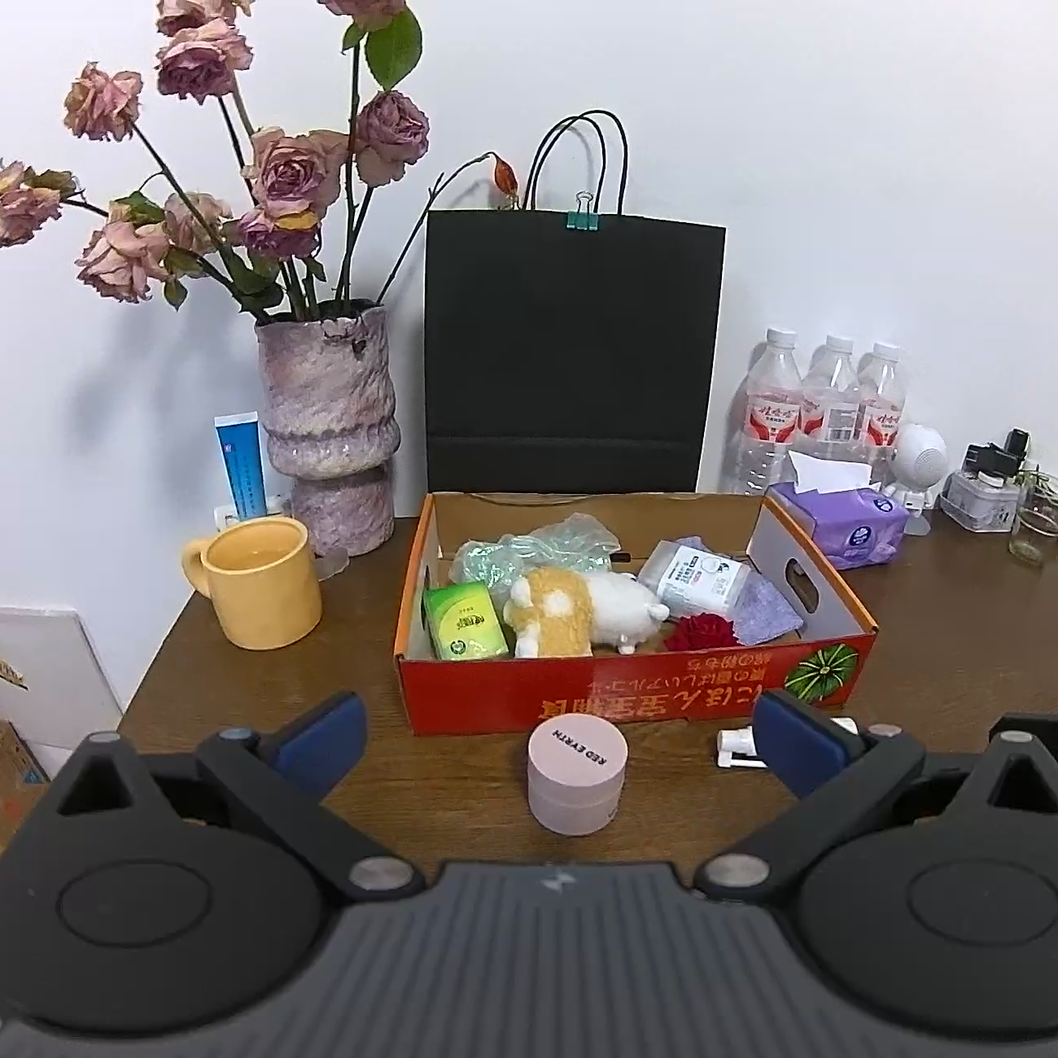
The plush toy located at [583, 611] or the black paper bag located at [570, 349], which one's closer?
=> The plush toy
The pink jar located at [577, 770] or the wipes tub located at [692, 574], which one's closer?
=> The pink jar
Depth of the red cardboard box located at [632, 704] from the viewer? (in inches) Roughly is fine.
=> 15 in
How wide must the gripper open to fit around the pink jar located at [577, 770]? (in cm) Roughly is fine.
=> 5 cm
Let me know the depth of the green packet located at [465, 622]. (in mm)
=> 451 mm
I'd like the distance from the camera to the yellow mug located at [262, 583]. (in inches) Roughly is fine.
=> 17 in
